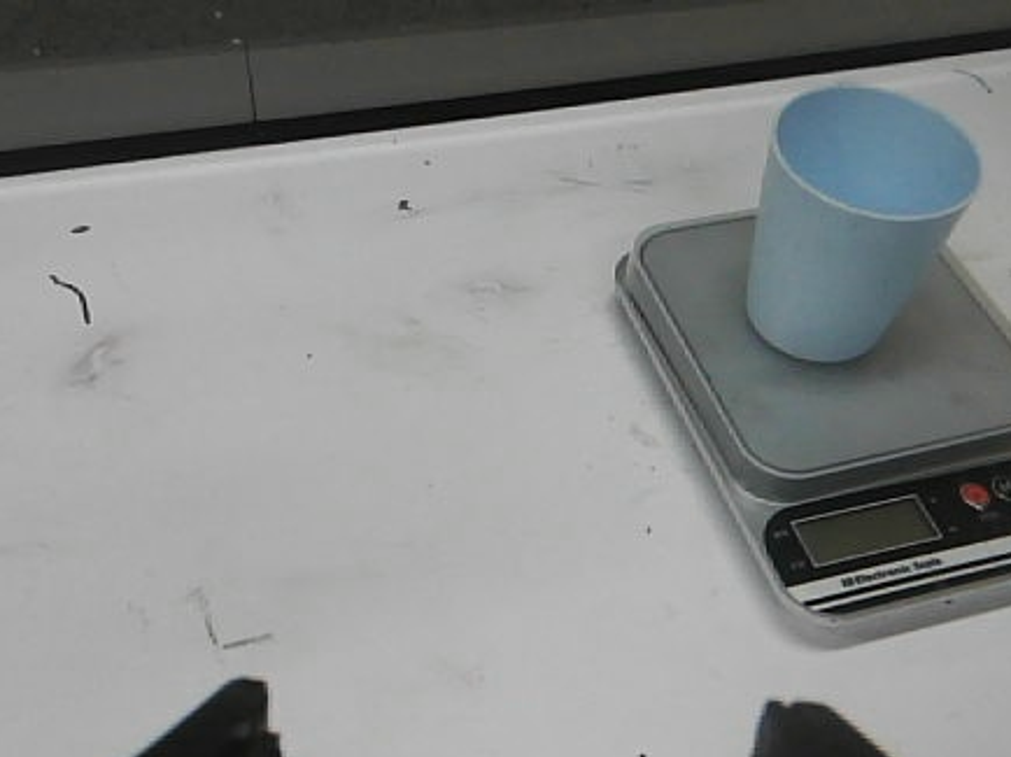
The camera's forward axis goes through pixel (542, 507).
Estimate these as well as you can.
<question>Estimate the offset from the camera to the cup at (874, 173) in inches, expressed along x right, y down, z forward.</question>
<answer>[5.0, -5.1, 17.4]</answer>
